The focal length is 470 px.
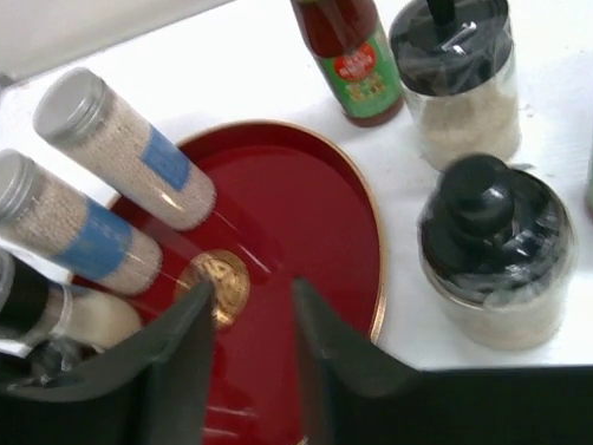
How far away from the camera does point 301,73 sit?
1.475 ft

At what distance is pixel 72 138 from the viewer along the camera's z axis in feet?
0.997

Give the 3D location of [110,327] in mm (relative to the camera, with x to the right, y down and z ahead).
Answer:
(-146, 82, 353)

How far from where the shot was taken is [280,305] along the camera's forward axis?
339mm

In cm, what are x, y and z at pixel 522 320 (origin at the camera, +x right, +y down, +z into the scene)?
(10.4, 4.5, 21.9)

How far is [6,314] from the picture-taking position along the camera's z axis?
0.282m

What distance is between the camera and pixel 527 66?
34.8 centimetres

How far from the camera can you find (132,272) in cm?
38.5

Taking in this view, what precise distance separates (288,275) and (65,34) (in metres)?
0.595

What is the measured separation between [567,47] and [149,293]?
1.234 ft

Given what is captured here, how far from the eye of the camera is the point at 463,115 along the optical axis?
0.278m

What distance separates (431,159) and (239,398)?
0.215 m

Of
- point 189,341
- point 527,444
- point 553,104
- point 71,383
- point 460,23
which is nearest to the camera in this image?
point 527,444

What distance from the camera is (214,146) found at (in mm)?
438

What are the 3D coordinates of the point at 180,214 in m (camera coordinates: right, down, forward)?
(-0.100, -0.007, 0.395)

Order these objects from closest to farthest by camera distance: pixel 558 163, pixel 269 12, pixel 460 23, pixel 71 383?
1. pixel 71 383
2. pixel 460 23
3. pixel 558 163
4. pixel 269 12

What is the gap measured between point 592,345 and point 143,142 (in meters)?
0.311

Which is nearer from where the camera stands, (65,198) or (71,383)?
(71,383)

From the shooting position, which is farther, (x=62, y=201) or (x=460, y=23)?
(x=62, y=201)

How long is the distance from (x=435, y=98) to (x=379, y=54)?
0.079 metres

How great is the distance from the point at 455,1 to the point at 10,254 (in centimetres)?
30.6

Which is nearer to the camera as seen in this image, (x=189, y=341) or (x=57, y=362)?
(x=189, y=341)

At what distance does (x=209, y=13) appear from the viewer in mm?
575
